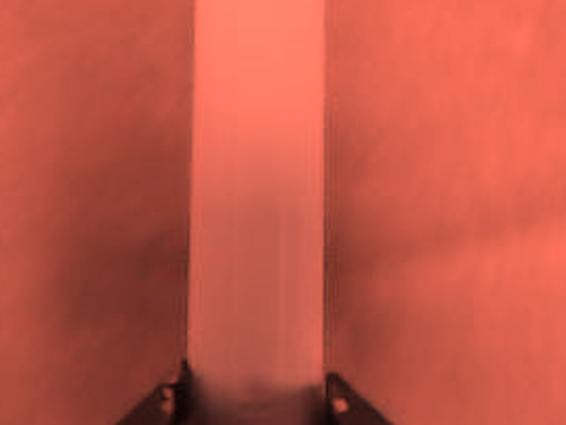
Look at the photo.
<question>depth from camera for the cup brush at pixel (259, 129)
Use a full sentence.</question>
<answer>The cup brush at pixel (259, 129) has a depth from the camera of 118 mm.</answer>
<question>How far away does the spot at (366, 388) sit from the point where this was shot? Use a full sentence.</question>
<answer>From the lens, the spot at (366, 388) is about 264 mm away.</answer>
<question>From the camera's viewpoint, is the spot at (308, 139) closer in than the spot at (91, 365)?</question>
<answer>Yes</answer>
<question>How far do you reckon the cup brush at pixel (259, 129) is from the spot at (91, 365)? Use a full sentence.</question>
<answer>The direct distance between the cup brush at pixel (259, 129) and the spot at (91, 365) works out to 159 mm.</answer>
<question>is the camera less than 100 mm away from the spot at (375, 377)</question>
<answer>No</answer>
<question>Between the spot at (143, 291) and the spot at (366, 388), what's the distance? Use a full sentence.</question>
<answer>The Euclidean distance from the spot at (143, 291) to the spot at (366, 388) measures 68 mm.</answer>
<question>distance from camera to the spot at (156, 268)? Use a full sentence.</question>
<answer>The range from the camera to the spot at (156, 268) is 273 mm.</answer>
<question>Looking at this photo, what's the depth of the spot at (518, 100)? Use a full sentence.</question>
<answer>The camera sees the spot at (518, 100) at a depth of 307 mm.</answer>
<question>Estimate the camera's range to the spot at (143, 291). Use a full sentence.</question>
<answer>The scene depth at the spot at (143, 291) is 270 mm.</answer>
